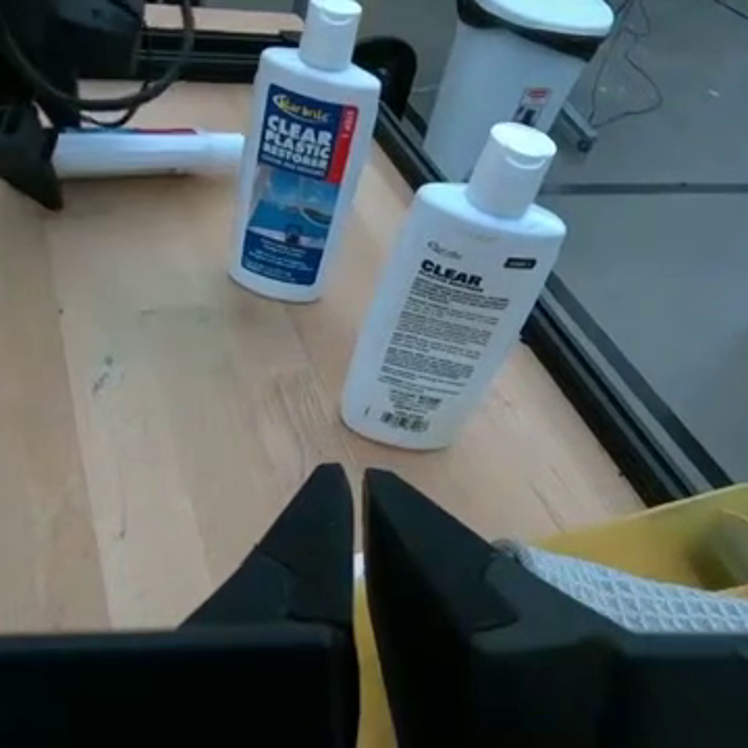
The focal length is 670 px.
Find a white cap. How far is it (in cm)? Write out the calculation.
Location: (520, 152)
Opposite edges: (491, 212), (529, 127)
Apparent size = √((529 − 491)² + (212 − 127)²) = 93 px
Actual size ≈ 3.5 cm
Distance from the camera = focal length × actual size / apparent size = 670 × 3.5 / 93 = 25.2 cm
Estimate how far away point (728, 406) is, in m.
1.814
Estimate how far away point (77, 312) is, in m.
0.408
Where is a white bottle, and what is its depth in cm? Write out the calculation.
Location: (464, 279)
Opposite edges: (391, 258), (527, 315)
Apparent size = √((527 − 391)² + (315 − 258)²) = 147 px
Actual size ≈ 7.0 cm
Distance from the camera = focal length × actual size / apparent size = 670 × 7.0 / 147 = 31.9 cm
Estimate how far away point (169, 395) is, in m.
0.377
